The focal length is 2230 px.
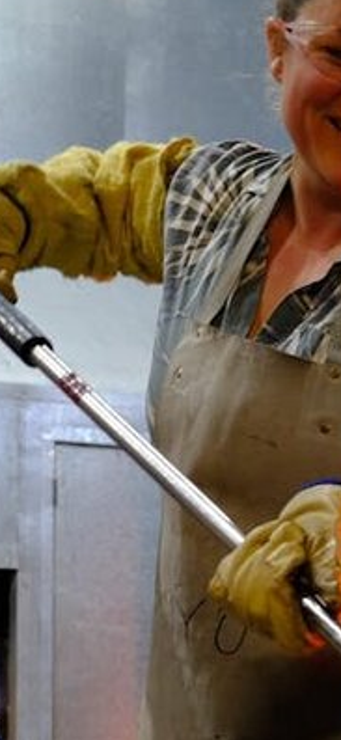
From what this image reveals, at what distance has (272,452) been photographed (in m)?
2.53

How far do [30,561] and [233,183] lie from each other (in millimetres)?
6642

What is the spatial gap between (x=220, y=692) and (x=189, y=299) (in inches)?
20.9

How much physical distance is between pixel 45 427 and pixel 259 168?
674cm

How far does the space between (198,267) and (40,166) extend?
0.47m

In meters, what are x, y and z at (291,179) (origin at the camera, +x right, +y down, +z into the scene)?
(0.15, -0.23, 2.72)

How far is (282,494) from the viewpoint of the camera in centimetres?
252

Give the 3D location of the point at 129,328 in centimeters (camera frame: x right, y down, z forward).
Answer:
(-18, -18, 970)

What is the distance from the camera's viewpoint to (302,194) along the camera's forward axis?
2.68 meters

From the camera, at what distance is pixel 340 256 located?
8.54 ft

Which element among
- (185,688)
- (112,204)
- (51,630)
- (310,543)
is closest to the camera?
(310,543)

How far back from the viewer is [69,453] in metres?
9.63

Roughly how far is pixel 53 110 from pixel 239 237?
7157 millimetres

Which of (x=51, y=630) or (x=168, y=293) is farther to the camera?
(x=51, y=630)

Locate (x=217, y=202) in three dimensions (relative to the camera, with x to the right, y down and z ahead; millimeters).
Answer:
(60, -215, 2880)

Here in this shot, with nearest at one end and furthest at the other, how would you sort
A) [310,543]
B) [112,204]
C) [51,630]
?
[310,543]
[112,204]
[51,630]

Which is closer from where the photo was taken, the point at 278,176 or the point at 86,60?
the point at 278,176

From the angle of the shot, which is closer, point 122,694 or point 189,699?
point 189,699

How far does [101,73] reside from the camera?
9.94 metres

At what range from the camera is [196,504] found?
7.96ft

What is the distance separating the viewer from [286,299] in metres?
2.64

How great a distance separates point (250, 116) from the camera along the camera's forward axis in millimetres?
10335

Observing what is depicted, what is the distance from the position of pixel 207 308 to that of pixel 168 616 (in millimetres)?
375
